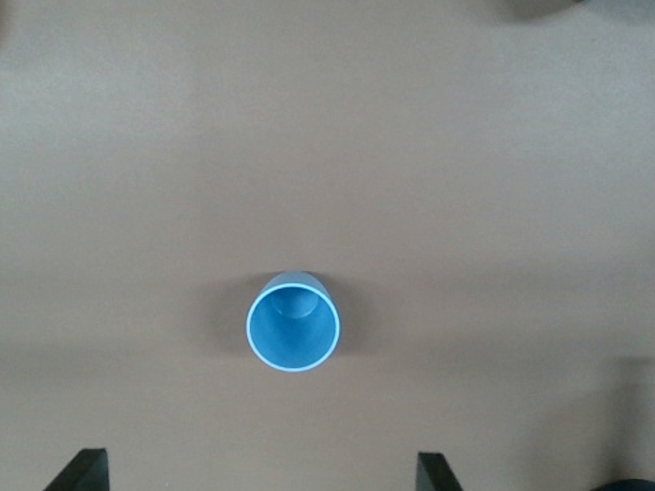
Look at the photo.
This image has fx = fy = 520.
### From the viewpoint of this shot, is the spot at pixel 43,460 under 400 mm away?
No

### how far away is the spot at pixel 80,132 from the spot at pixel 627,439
669 mm

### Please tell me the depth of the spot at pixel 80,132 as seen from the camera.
501 mm

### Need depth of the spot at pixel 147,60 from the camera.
493 mm

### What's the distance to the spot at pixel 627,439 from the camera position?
587 mm

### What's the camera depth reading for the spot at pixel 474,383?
566 mm

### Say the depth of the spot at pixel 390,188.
524 mm

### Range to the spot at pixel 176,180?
513 mm

